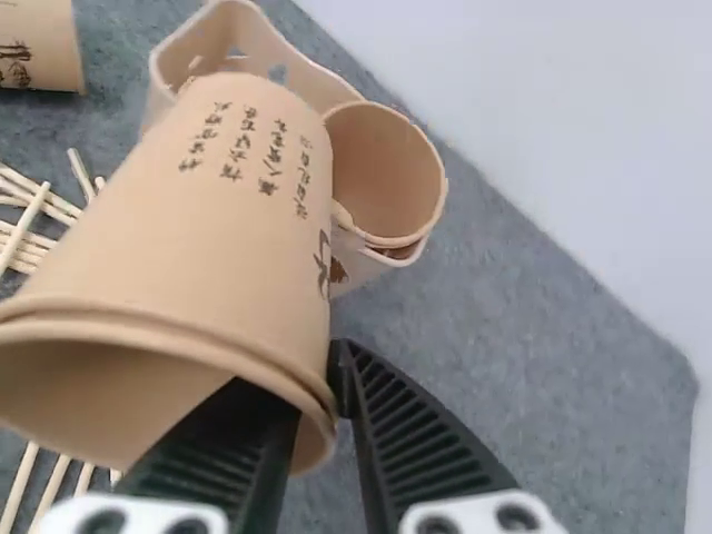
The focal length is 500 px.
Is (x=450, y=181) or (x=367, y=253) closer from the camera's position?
(x=367, y=253)

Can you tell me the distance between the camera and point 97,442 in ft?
0.450

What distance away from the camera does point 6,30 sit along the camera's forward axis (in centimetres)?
27.7

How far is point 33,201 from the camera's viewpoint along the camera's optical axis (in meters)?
0.308

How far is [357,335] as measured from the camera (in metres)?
0.400

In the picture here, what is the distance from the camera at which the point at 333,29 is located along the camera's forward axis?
0.495 m

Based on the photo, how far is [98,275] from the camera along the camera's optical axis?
0.093 meters

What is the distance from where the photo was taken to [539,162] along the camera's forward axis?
515mm

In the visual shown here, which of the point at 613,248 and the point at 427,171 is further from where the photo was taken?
the point at 613,248

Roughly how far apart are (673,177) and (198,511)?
51.9cm

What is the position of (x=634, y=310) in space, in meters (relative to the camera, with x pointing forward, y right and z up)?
(0.612, 0.325, -0.053)

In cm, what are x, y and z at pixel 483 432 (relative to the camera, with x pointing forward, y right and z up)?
(43.2, 10.0, -14.1)

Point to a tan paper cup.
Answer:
(190,279)

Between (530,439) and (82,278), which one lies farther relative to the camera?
(530,439)

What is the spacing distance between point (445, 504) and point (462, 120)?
48.2 centimetres

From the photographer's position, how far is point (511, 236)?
1.769ft

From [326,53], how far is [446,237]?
21.4cm

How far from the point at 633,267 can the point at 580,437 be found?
8.04 inches
